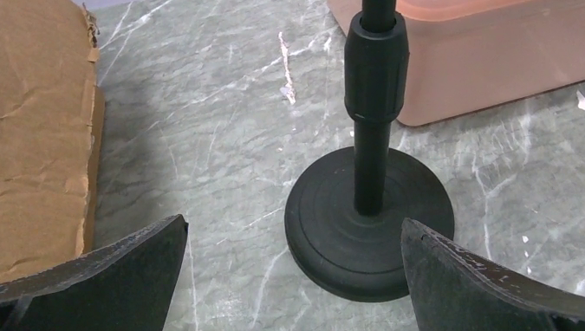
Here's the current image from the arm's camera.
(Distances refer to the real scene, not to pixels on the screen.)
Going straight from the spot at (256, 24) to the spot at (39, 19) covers 20.9 cm.
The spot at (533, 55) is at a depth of 24.2 cm.
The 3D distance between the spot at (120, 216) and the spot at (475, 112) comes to 28.5 cm.
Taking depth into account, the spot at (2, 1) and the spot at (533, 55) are 32.3 cm apart.
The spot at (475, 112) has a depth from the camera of 29.3 cm.
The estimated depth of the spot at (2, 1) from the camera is 21.8 cm.
